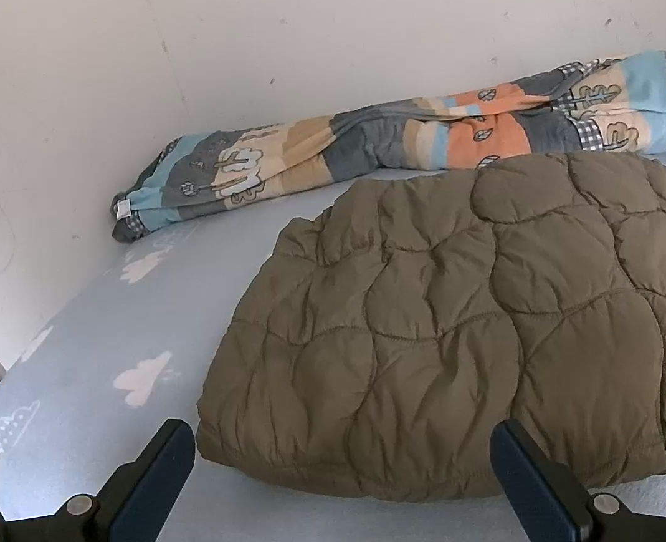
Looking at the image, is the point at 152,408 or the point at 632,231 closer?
the point at 632,231

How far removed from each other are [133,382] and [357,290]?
34.4 centimetres

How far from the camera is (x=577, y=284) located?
20.8 cm

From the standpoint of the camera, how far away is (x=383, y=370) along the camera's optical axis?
9.19 inches

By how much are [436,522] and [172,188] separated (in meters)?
0.92

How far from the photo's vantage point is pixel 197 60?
1203mm

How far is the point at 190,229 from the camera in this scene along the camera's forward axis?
886mm

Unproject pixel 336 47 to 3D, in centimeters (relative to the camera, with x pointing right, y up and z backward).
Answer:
(0.5, 73.8, -110.8)

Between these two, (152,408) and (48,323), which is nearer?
(152,408)

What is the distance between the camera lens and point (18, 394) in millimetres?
477

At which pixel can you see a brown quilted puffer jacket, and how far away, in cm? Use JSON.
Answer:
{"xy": [508, 328], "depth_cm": 21.5}

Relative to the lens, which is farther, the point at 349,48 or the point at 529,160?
the point at 349,48

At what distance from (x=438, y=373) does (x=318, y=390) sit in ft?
0.26

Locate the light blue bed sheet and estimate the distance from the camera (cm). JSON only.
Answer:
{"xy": [96, 335], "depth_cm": 57.5}

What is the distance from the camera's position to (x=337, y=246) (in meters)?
0.34

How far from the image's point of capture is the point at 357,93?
118.1 centimetres

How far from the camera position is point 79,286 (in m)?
0.83

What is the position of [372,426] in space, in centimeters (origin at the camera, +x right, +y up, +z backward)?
(2.3, -9.1, -21.2)

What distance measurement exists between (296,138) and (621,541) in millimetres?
949
